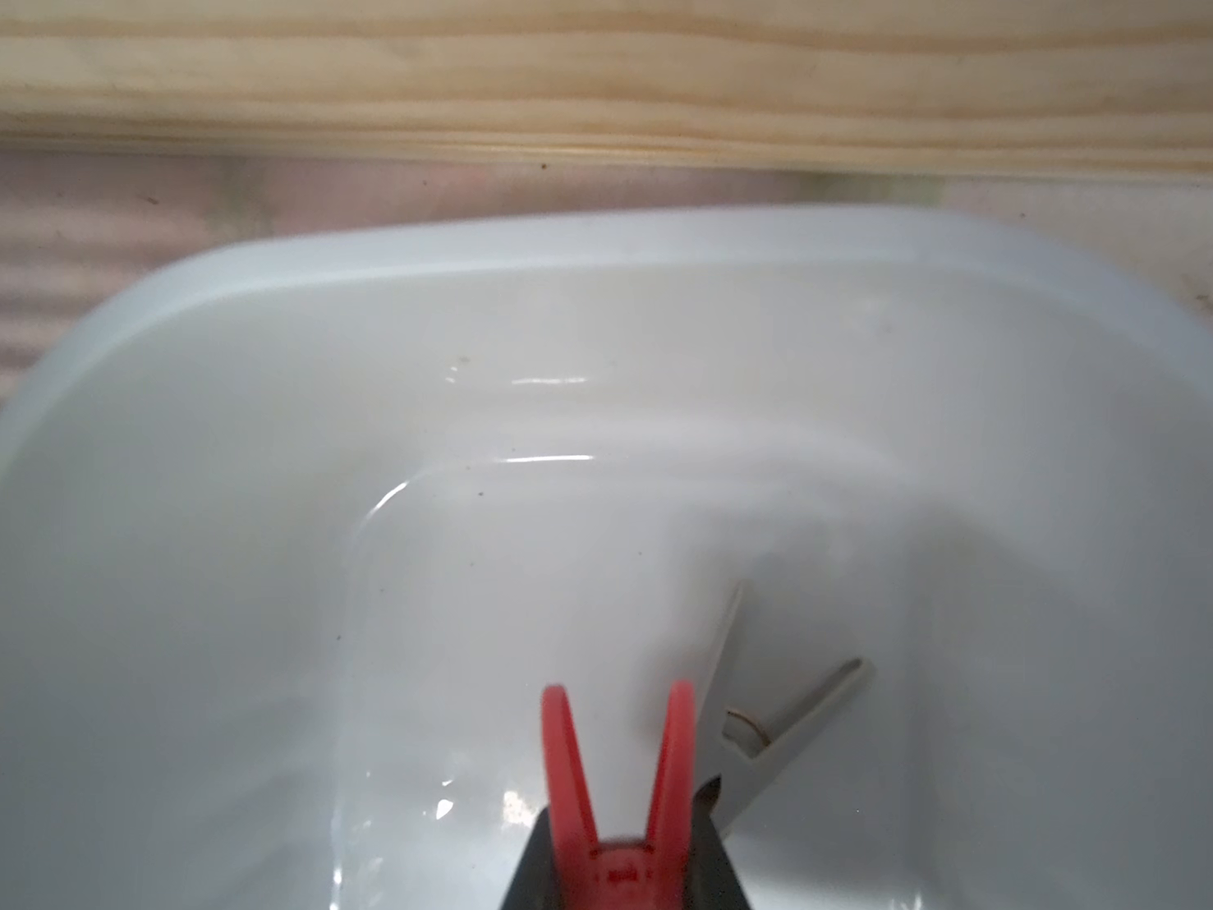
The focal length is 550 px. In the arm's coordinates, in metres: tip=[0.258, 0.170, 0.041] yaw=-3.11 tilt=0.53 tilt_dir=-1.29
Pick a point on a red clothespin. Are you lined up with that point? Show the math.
Red clothespin: at (622, 907)
Spot straight below the gripper: (613, 827)
Offset right in the image ≈ 0.005 m
Offset up in the image ≈ 0.001 m
Image right, in the arm's axes = (cos(yaw), sin(yaw)) = (cos(-3.11), sin(-3.11)) = (-1.000, -0.032)
Image up, in the arm's axes = (-sin(yaw), cos(yaw)) = (0.032, -1.000)
Move = offset right * image right + offset up * image up = 0.005 * (-1.000, -0.032) + 0.001 * (0.032, -1.000) = (-0.005, -0.001) m
Target = tip + move = (0.258, 0.170) + (-0.005, -0.001) = (0.253, 0.169) m
Distance to move = sqrt((-0.005)^2 + (-0.001)^2) = 0.005 m
Lined up (within 0.02 m)? 0.005 < 0.02, so yes
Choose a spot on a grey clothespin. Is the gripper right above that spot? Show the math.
Grey clothespin: at (778, 726)
Spot straight below the gripper: (613, 827)
Offset right in the image ≈ 0.031 m
Offset up in the image ≈ 0.010 m
Image right, in the arm's axes = (cos(yaw), sin(yaw)) = (cos(-3.11), sin(-3.11)) = (-1.000, -0.032)
Image up, in the arm's axes = (-sin(yaw), cos(yaw)) = (0.032, -1.000)
Move = offset right * image right + offset up * image up = 0.031 * (-1.000, -0.032) + 0.010 * (0.032, -1.000) = (-0.031, -0.011) m
Target = tip + move = (0.258, 0.170) + (-0.031, -0.011) = (0.227, 0.159) m
Distance to move = sqrt((-0.031)^2 + (-0.011)^2) = 0.033 m
Lined up (within 0.02 m)? 0.033 >= 0.02, so no
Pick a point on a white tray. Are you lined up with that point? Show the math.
White tray: at (154, 426)
Spot straight below the gripper: (613, 827)
Offset right in the image ≈ -0.059 m
Offset up in the image ≈ 0.060 m
Image right, in the arm's axes = (cos(yaw), sin(yaw)) = (cos(-3.11), sin(-3.11)) = (-1.000, -0.032)
Image up, in the arm's axes = (-sin(yaw), cos(yaw)) = (0.032, -1.000)
Move = offset right * image right + offset up * image up = -0.059 * (-1.000, -0.032) + 0.060 * (0.032, -1.000) = (0.061, -0.058) m
Target = tip + move = (0.258, 0.170) + (0.061, -0.058) = (0.319, 0.112) m
Distance to move = sqrt(0.061^2 + (-0.058)^2) = 0.084 m
Lined up (within 0.02 m)? 0.084 >= 0.02, so no
